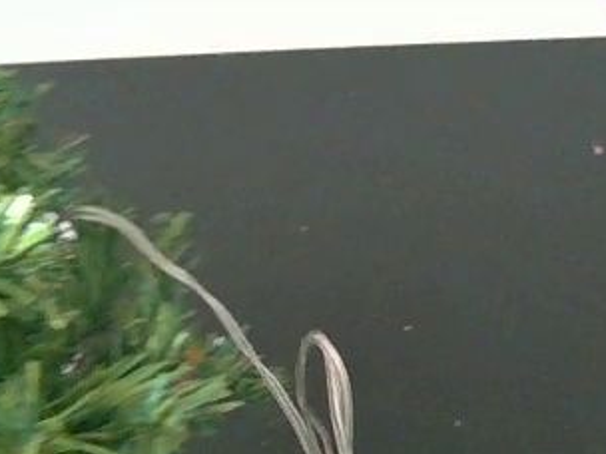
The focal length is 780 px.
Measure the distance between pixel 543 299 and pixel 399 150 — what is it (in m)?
0.19

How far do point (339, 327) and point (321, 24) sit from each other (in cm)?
33.2

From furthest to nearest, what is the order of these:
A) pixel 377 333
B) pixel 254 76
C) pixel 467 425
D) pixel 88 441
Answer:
pixel 254 76, pixel 377 333, pixel 467 425, pixel 88 441

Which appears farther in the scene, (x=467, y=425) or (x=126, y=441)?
(x=467, y=425)

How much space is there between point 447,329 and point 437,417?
65 millimetres

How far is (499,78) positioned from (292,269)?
24.9cm

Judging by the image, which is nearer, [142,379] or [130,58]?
[142,379]

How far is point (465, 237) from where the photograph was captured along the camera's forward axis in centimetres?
55.4

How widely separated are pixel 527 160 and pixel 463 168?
48mm

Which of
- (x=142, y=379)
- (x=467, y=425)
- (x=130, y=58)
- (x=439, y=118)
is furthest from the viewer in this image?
(x=130, y=58)

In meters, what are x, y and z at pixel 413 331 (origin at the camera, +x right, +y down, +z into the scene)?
(0.073, 0.069, 0.509)

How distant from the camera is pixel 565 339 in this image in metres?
0.48

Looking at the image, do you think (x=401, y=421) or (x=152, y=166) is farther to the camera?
(x=152, y=166)

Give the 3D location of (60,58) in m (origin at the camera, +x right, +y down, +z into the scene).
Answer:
(-0.258, -0.177, 0.867)

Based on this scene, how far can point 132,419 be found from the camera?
0.619ft

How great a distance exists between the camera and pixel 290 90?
72.7 cm

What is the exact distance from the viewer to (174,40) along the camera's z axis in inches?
31.74

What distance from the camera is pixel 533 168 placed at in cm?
58.5

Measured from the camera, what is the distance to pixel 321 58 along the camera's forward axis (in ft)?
2.45

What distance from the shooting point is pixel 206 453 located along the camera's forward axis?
484mm

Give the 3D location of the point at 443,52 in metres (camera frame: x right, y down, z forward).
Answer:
(0.125, -0.153, 0.708)

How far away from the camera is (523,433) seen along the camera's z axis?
0.44m

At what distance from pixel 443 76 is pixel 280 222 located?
0.20m
